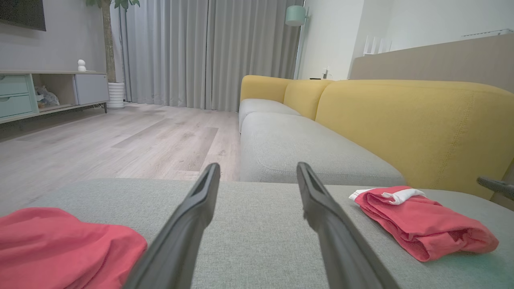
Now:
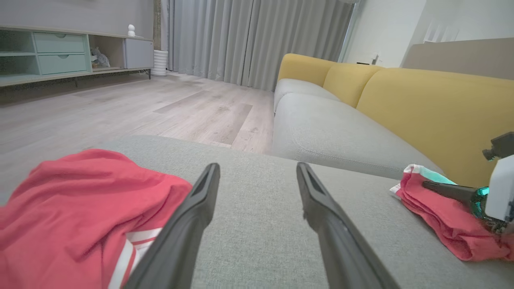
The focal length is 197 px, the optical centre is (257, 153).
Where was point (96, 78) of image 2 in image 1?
[43, 118]
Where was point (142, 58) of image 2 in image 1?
[95, 92]
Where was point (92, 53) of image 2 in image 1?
[38, 93]
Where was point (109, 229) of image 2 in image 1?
out of view
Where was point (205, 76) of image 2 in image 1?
[167, 104]
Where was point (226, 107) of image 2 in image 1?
[191, 133]
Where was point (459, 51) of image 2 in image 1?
[393, 60]
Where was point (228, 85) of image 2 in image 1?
[192, 110]
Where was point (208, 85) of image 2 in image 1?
[170, 113]
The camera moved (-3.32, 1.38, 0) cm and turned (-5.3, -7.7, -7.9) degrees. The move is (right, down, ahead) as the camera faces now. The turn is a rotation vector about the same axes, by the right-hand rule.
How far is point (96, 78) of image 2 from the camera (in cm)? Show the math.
In image 1: (43, 118)
Lens distortion: too large to triangulate
Depth ≈ 215.4 cm
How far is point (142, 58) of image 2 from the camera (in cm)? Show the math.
In image 1: (95, 92)
Lens distortion: small
Corrected for the turn = (95, 92) rotated by (5.3, 7.7, 7.9) degrees = (140, 59)
Shift in x = 140 - 142 = -2 px, too small to triangulate
Depth ≈ 230.4 cm
